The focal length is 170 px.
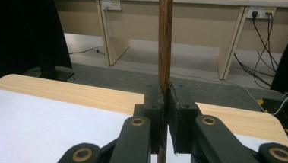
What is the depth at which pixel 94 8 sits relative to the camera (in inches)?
61.54

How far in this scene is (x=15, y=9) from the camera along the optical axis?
124.6 centimetres

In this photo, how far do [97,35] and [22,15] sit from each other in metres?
0.654

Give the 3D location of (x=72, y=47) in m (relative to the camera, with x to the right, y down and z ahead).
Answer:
(-0.993, -0.470, 2.334)

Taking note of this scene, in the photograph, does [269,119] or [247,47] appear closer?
[269,119]

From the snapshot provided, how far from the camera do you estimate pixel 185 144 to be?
78 mm

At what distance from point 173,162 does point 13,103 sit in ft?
1.327

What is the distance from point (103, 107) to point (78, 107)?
0.192ft

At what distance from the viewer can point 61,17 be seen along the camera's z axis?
1728 mm

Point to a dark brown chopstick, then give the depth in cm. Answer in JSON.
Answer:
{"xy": [165, 38], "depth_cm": 8.5}

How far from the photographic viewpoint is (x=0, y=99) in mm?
426

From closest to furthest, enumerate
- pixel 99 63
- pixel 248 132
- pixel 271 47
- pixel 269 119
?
pixel 248 132
pixel 269 119
pixel 271 47
pixel 99 63

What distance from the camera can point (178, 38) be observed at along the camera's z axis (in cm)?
150.9

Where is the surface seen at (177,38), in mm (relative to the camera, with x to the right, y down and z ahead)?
(307, -392, 1510)

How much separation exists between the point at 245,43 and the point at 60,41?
1.543 m

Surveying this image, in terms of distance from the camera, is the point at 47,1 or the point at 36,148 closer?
the point at 36,148

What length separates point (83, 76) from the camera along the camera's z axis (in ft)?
5.629

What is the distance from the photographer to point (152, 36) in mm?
1562
